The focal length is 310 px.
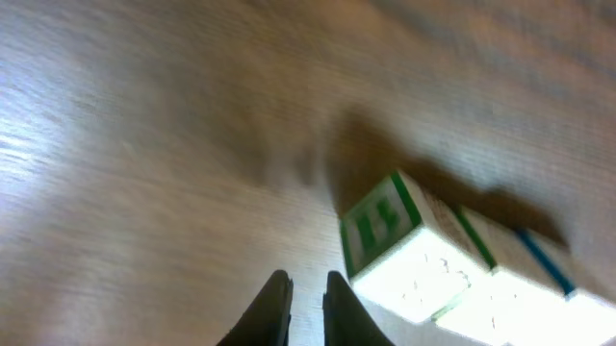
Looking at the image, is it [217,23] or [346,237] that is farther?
[346,237]

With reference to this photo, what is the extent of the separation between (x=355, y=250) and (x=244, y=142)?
1.95 inches

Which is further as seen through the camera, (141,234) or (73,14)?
(141,234)

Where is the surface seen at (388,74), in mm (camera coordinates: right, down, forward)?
(24, -29, 91)

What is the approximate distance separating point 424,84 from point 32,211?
0.144 meters

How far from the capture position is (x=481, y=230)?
108 mm

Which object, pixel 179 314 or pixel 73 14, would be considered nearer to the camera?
pixel 73 14

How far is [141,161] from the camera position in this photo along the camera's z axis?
0.342 ft

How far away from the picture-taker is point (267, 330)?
60 millimetres

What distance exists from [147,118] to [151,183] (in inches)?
0.95

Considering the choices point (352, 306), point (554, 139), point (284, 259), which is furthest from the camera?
point (284, 259)

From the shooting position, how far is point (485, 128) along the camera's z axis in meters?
0.100

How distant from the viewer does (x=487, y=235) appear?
0.350 feet

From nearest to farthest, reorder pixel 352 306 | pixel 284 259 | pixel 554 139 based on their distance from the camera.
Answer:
pixel 352 306 → pixel 554 139 → pixel 284 259

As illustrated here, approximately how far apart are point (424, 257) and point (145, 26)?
9.9cm

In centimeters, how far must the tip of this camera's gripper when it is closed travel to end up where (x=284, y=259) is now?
3.4

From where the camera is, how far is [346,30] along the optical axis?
8.5 cm

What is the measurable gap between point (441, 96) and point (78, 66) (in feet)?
0.350

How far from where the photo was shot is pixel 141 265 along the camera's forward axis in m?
0.129

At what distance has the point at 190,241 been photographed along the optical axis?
122 millimetres

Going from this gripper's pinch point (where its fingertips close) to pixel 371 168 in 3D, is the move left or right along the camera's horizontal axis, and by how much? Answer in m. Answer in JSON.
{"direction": "right", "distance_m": 0.023}

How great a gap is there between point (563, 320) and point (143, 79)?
0.506 feet

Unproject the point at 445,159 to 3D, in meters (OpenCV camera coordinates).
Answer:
(0.048, -0.004, 0.106)

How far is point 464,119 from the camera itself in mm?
98

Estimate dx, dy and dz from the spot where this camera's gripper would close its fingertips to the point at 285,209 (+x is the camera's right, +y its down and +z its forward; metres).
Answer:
(-0.007, -0.021, 0.020)

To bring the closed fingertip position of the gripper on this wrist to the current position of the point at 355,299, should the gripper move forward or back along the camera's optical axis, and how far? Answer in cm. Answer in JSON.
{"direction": "back", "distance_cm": 2.1}

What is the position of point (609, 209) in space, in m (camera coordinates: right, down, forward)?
(0.116, 0.014, 0.118)
